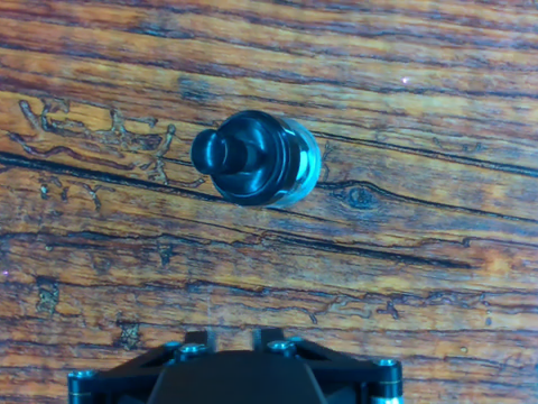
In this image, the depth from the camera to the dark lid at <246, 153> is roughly 0.323 metres.
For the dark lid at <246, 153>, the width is 0.060 metres.
